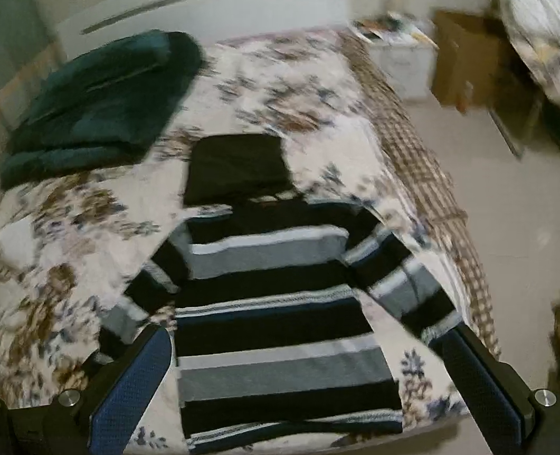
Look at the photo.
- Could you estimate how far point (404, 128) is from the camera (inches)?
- 39.0 inches
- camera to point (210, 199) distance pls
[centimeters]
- 86.6 centimeters
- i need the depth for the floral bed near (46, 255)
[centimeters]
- 83.7 centimeters
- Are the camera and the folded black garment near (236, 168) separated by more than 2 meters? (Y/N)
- N
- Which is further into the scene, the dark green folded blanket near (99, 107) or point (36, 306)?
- the dark green folded blanket near (99, 107)
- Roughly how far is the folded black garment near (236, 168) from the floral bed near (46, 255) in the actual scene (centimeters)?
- 67.2 centimeters
